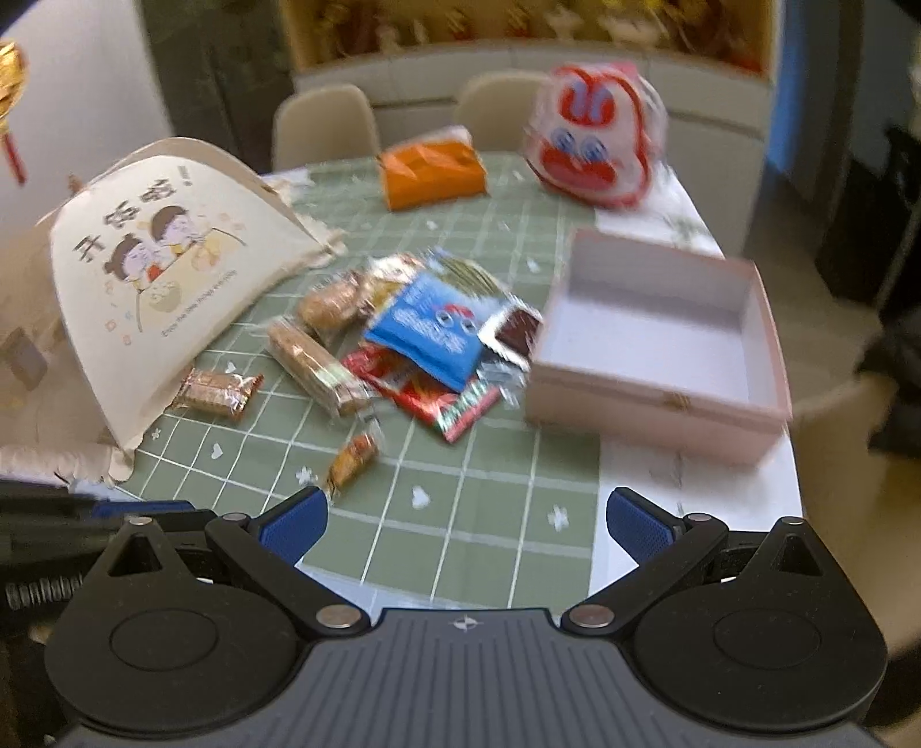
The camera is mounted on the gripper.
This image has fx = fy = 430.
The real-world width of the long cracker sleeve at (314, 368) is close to 4.0 cm.
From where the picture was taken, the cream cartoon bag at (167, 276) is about 38.5 cm away.
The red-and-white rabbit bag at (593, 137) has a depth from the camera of 48.6 cm.
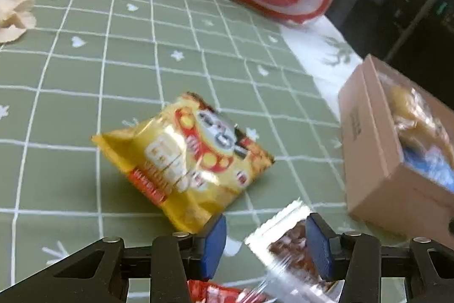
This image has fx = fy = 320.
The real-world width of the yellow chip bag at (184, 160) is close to 6.9 cm.
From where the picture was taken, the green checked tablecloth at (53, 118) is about 17.7 cm away.
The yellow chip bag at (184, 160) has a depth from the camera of 17.1 cm.
